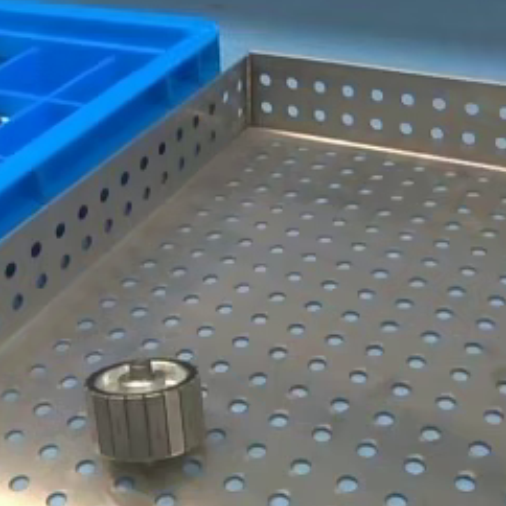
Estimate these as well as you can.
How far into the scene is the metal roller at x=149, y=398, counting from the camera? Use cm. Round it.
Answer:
25 centimetres
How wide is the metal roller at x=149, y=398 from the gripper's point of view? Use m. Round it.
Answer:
0.04 metres
